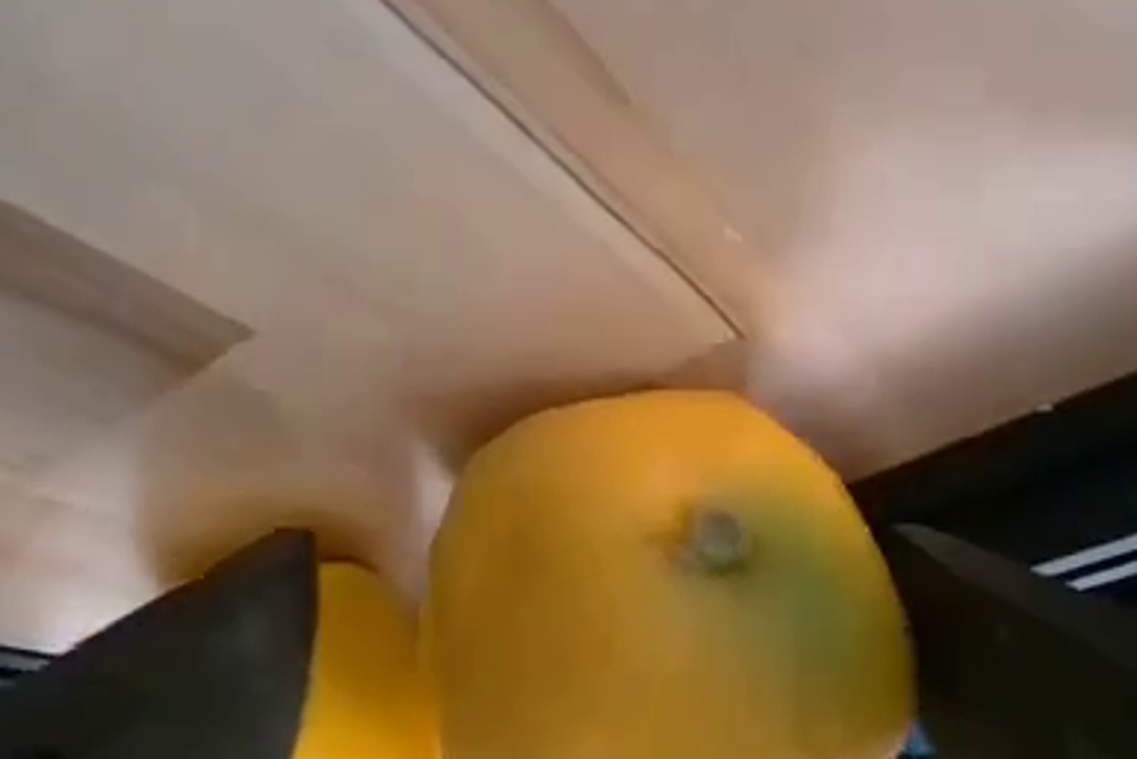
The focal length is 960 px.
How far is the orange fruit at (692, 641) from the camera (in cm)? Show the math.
Real size ~ 4.9 cm
Edge pixels: (435, 680), (903, 610)
Apparent size = sqrt((903 - 435)**2 + (680 - 610)**2) = 473 px
Distance from the camera = focal length * real size / apparent size = 960 * 4.9 / 473 = 9.9 cm
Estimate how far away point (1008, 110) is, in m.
0.084
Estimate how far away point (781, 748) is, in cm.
9.0
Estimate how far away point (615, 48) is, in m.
0.073
